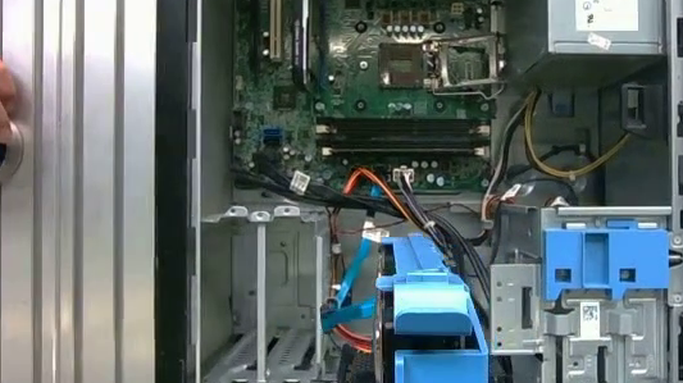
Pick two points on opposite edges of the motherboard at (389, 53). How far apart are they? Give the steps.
Real size ≈ 24.7 cm
Opposite edges: (236, 49), (502, 56)
Size in the image = sqrt((502 - 236)^2 + (56 - 49)^2) = 266 px
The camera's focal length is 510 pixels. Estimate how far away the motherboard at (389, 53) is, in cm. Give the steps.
Distance from the camera = focal length * real size / size in the image = 510 * 24.7 / 266 = 47.4 cm
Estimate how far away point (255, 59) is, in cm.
47.5
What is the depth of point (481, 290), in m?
0.39
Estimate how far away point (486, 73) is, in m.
0.48
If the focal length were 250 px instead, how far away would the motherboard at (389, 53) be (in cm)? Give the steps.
Distance from the camera = focal length * real size / size in the image = 250 * 24.7 / 266 = 23.2 cm
